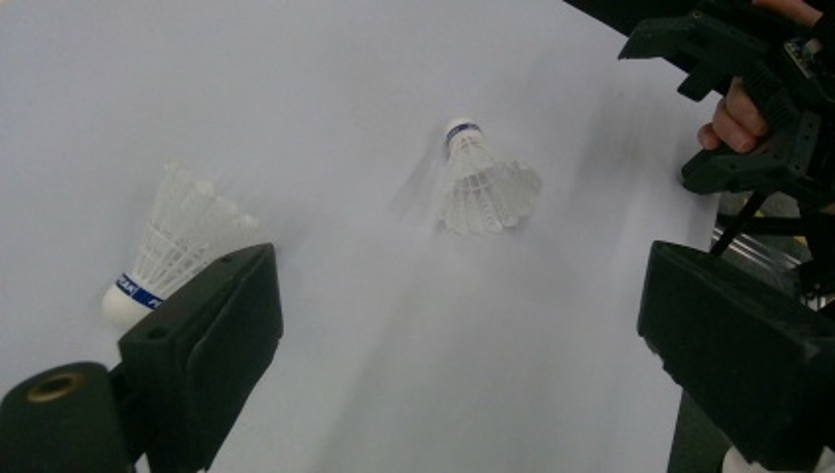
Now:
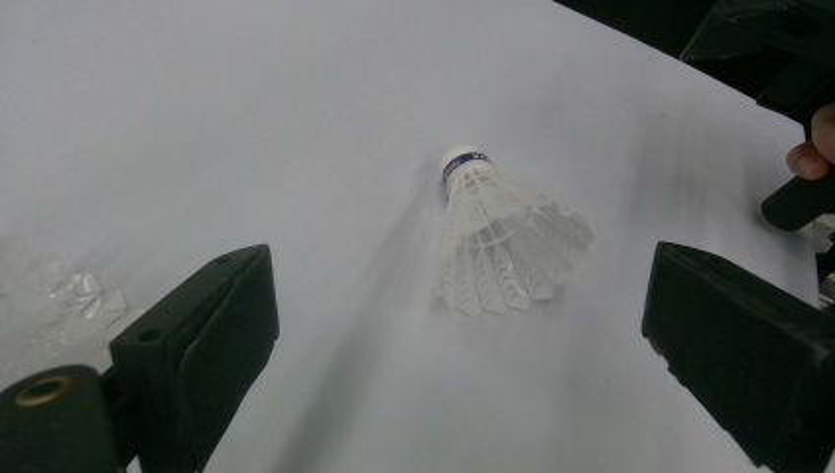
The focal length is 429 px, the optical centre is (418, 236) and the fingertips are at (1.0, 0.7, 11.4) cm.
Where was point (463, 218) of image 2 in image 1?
[459, 169]
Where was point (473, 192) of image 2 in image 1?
[466, 151]
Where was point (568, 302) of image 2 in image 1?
[527, 229]
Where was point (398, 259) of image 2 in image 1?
[414, 195]
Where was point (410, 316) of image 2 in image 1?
[422, 232]
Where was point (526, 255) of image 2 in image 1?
[501, 196]
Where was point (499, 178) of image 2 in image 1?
[484, 142]
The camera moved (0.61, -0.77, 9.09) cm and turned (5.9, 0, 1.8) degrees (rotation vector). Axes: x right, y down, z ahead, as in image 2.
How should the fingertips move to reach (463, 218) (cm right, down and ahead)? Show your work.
In image 1: (459, 169)
Lens distortion: small
Without the rotation = (459, 169) rotated by (-5.9, 0, -1.8) degrees = (457, 212)
Shift in x = 457 - 463 = -6 px, too small to triangulate
Estimated depth ≈ 19.4 cm
Right of the camera = (x - centre x) × depth / focal length = (463 - 418) × 19.4 / 429 = 2.0 cm
Down from the camera = (y - centre y) × depth / focal length = (218 - 236) × 19.4 / 429 = -0.8 cm
From the fingertips = (right, down, depth) - fingertips = (2.0, -0.8, 19.4) - (1.0, 0.7, 11.4) = (1.0, -1.5, 8.0) cm
Would the fingertips close on that exact spot? no
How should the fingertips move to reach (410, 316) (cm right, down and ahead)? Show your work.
In image 1: (422, 232)
Lens distortion: small
Without the rotation = (422, 232) rotated by (-5.9, 0, -1.8) degrees = (423, 276)
Shift in y = 276 - 316 = -40 px
Pixels from centre = 276 - 236 = 40 px
Depth = (focal length × move down - pixels from centre × move ahead) / shift = (429 × (-0.77) - 40 × 9.09) / (-40) = (-330.33 - 363.6) / (-40) = -693.93 / (-40) = 17.3 cm
Right of the camera = (x - centre x) × depth / focal length = (410 - 418) × 17.3 / 429 = -0.3 cm
Down from the camera = (y - centre y) × depth / focal length = (316 - 236) × 17.3 / 429 = 3.2 cm
From the fingertips = (right, down, depth) - fingertips = (-0.3, 3.2, 17.3) - (1.0, 0.7, 11.4) = (-1.3, 2.5, 5.9) cm
Would the fingertips close on that exact spot? no
